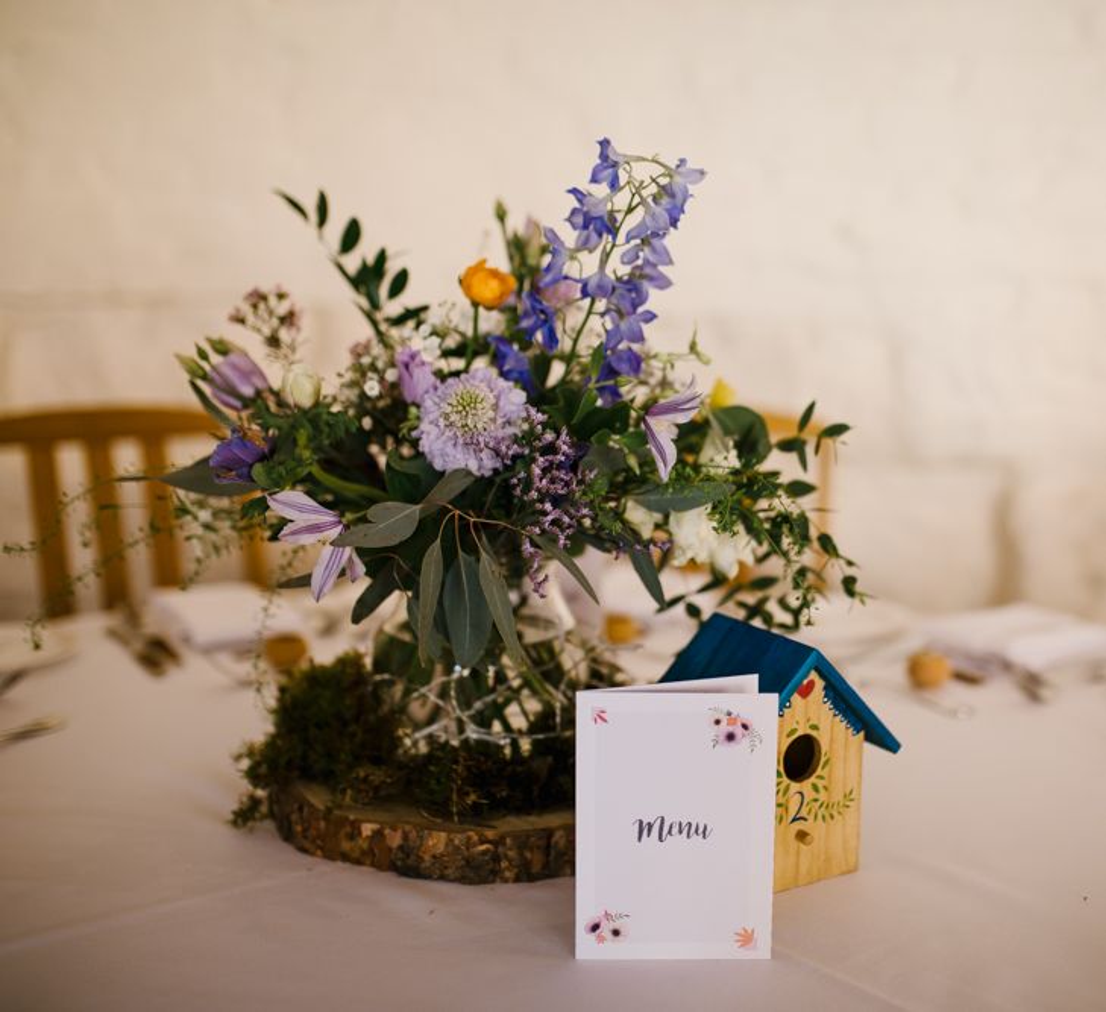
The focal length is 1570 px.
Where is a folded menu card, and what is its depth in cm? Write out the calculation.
Location: (675, 821)
Opposite edges: (669, 958), (681, 682)
Apparent size = √((681 − 669)² + (958 − 682)²) = 276 px
Actual size ≈ 14.8 cm
Depth = focal length × actual size / apparent size = 1570 × 14.8 / 276 = 84.2 cm
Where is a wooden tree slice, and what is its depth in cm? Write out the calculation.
Location: (424, 838)
Opposite edges: (275, 820), (572, 859)
Apparent size = √((572 − 275)² + (859 − 820)²) = 300 px
Actual size ≈ 17.7 cm
Depth = focal length × actual size / apparent size = 1570 × 17.7 / 300 = 92.6 cm
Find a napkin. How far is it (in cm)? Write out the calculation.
Location: (220, 615)
Opposite edges: (146, 612), (302, 619)
Apparent size = √((302 − 146)² + (619 − 612)²) = 156 px
Actual size ≈ 13.9 cm
Depth = focal length × actual size / apparent size = 1570 × 13.9 / 156 = 139.9 cm
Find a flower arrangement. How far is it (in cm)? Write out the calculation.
Location: (509, 448)
Opposite edges: (163, 478), (824, 448)
Apparent size = √((824 − 163)² + (478 − 448)²) = 662 px
Actual size ≈ 38.8 cm
Depth = focal length × actual size / apparent size = 1570 × 38.8 / 662 = 92.0 cm
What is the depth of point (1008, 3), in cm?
188.4
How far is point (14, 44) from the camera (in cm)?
180.7
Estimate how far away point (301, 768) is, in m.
0.981
